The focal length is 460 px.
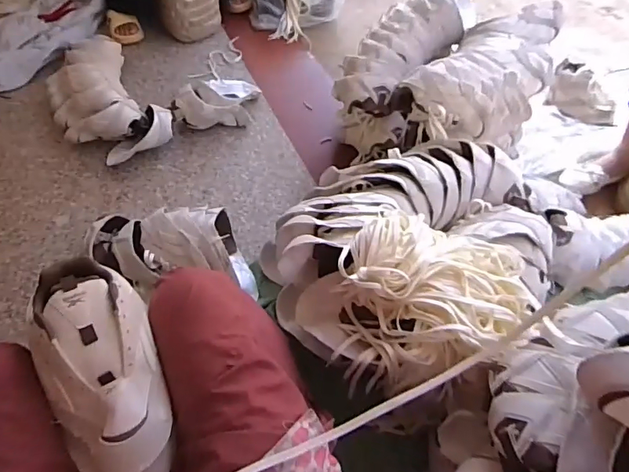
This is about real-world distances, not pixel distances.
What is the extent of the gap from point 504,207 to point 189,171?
0.734 m

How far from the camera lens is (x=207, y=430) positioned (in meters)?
0.454

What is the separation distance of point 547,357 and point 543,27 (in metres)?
0.753

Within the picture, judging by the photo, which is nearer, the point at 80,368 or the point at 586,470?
the point at 80,368

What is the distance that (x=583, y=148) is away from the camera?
1425 millimetres

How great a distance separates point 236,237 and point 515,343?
60.8cm

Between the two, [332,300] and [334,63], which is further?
[334,63]

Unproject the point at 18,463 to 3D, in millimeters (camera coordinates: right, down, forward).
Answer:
(-275, 212, 395)

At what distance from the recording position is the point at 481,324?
2.378ft

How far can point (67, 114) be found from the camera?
3.611 ft

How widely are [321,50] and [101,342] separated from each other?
133.2 centimetres

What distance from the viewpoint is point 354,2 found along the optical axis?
1668mm

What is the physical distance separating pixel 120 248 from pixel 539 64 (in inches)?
36.91

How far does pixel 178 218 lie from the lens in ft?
2.995

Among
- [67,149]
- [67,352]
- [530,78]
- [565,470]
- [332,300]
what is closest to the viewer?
[67,352]

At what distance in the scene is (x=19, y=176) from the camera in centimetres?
108.6

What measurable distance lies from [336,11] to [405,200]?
1048 mm

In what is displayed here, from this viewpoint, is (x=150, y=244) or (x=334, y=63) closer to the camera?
(x=150, y=244)

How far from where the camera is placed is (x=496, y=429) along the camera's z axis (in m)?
0.629

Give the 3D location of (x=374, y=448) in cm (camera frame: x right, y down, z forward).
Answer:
(9.6, 36.5, 82.6)

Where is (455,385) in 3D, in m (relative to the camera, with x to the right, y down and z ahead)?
(0.208, 0.228, 0.753)

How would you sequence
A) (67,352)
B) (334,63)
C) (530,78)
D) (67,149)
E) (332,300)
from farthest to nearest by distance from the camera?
1. (334,63)
2. (67,149)
3. (530,78)
4. (332,300)
5. (67,352)

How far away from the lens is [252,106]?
1.304m
